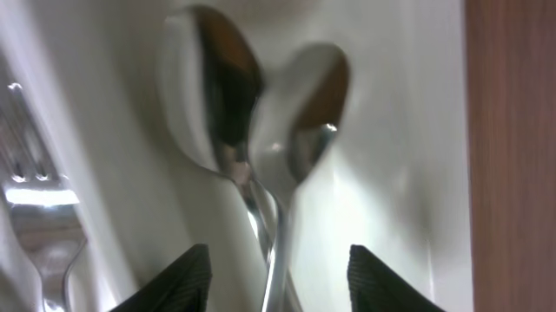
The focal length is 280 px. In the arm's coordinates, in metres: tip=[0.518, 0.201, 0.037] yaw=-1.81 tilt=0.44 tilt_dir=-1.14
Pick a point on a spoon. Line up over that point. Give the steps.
Spoon: pixel (300, 107)
Where the gripper would land: (247, 218)
Offset right in the picture ≈ 0.020 m
Offset up in the picture ≈ 0.050 m
Picture right, in the arm's axes = (cos(yaw), sin(yaw)) = (cos(-1.81), sin(-1.81)) = (-0.237, -0.972)
Picture up, in the arm's axes = (-sin(yaw), cos(yaw)) = (0.972, -0.237)
Move = offset right × picture right + offset up × picture up = 0.020 × (-0.237, -0.972) + 0.050 × (0.972, -0.237) = (0.044, -0.031) m
Goal = tip + move = (0.518, 0.201) + (0.044, -0.031) = (0.562, 0.170) m
Length of the move = √(0.044² + (-0.031)²) = 0.054 m
Lined up to begin with (within 0.02 m)? 0.054 ≥ 0.02, so no
